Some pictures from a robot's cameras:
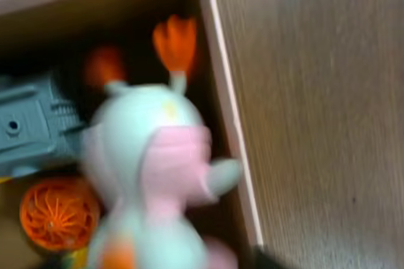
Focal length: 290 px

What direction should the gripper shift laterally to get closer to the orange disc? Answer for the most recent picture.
left
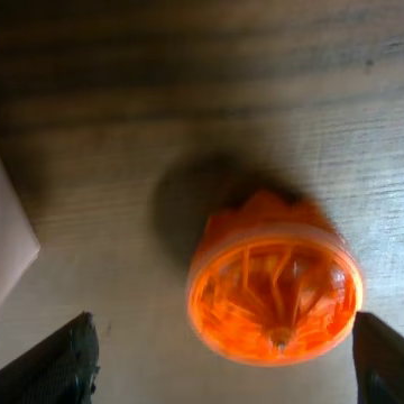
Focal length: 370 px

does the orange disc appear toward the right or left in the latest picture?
right
